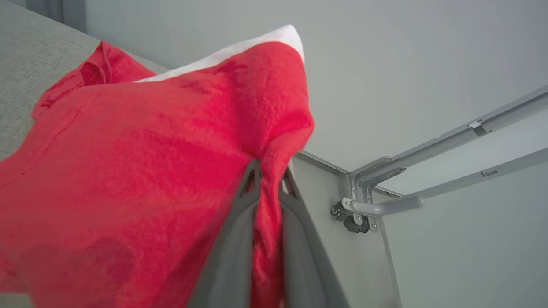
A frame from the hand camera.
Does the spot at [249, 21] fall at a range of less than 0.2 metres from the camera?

No

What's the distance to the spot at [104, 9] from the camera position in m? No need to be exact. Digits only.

0.42

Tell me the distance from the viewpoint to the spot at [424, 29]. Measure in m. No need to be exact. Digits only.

0.44

